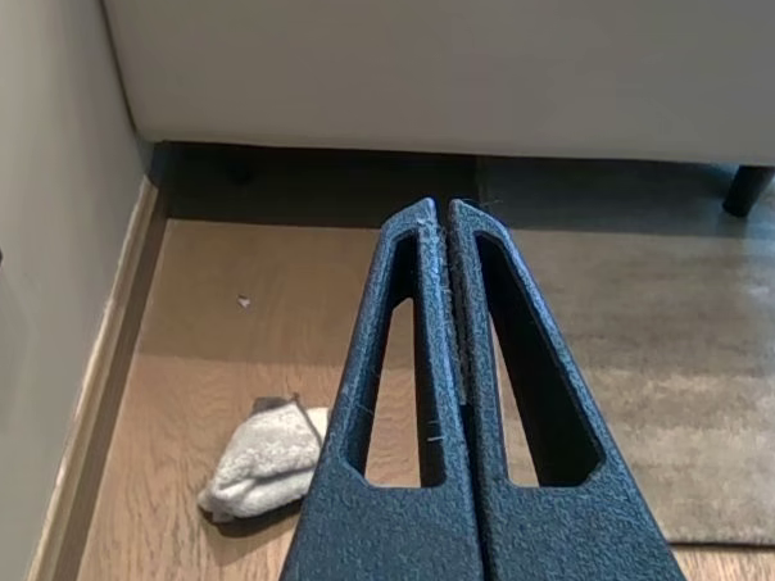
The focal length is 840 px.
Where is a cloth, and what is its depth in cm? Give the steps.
Pixel: (261, 462)
Edges: (237, 520), (302, 406)
Size in the image = √((302 - 237)² + (520 - 406)²) = 131 px
True size ≈ 12.2 cm
Distance = focal length · true size / size in the image = 840 · 12.2 / 131 = 78.2 cm
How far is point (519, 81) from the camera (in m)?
0.852
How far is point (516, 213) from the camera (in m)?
1.061
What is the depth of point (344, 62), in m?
0.836
